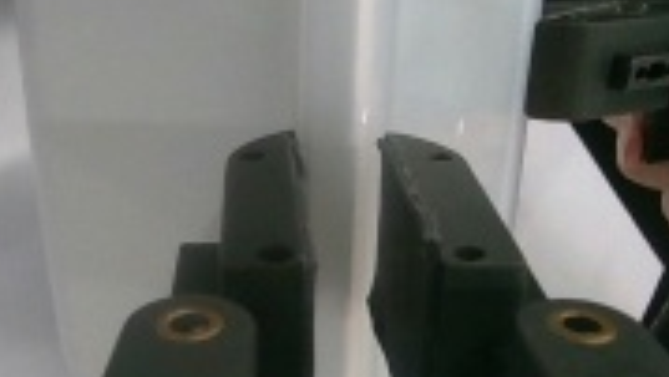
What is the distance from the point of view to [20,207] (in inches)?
8.29

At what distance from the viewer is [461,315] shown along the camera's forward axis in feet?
0.265

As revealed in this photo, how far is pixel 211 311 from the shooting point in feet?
0.244

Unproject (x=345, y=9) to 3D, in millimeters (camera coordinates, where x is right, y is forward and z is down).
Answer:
(1, 112, -24)

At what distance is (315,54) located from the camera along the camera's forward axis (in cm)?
11.5

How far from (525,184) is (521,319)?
38.7 centimetres

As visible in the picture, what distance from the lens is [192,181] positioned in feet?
0.490

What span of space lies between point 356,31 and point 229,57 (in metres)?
0.029

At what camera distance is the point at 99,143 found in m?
0.156

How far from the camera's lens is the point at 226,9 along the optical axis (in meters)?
0.131

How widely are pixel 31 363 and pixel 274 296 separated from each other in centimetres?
13.4

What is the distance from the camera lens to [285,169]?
4.12 inches

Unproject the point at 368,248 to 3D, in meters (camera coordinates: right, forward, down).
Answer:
(0.005, 0.127, 0.009)

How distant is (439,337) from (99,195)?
3.90 inches

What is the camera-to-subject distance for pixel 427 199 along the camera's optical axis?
0.095m

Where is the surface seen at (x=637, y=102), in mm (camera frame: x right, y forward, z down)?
(75, 209, -21)
